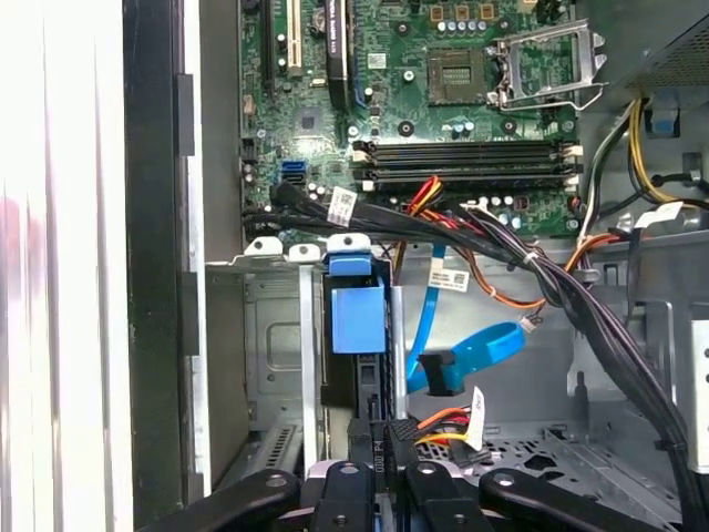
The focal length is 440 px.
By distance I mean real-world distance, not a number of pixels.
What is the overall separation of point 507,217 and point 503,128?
66 mm

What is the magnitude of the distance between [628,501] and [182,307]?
0.235m

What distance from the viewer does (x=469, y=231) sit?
0.874ft

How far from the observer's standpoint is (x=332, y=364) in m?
0.182

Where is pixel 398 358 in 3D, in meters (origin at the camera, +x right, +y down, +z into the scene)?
(0.020, 0.037, 0.186)

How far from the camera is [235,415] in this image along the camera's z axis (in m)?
0.283

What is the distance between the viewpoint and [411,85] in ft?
1.053

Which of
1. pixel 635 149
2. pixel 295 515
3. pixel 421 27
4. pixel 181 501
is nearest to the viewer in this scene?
pixel 295 515

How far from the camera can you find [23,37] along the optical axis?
0.339 m

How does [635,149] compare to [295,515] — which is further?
[635,149]

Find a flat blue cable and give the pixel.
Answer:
[482, 347]

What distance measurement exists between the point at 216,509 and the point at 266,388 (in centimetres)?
24.0

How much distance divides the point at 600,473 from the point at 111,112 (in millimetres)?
414

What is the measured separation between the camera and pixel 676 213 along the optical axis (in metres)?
0.230

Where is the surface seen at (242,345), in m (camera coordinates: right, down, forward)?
(-0.079, 0.054, 0.318)

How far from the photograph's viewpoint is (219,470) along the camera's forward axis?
23.8 cm

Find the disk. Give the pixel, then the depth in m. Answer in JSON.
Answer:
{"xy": [356, 315], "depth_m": 0.178}

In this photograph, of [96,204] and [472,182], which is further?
[96,204]

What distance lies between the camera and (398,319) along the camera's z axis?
187mm

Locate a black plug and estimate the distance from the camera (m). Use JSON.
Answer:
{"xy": [390, 427], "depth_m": 0.153}

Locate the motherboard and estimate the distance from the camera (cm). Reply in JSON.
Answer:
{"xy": [443, 111], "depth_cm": 32.0}
